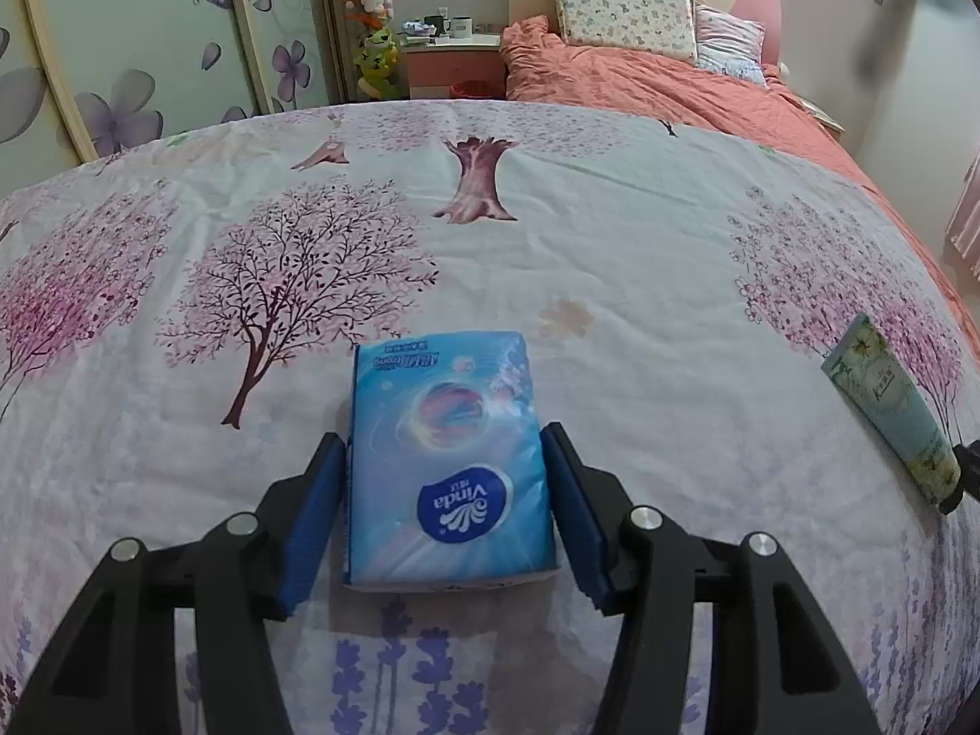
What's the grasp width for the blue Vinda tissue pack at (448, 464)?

5.1cm

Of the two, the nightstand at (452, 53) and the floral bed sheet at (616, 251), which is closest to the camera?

The floral bed sheet

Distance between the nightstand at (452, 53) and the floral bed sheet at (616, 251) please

173.7cm

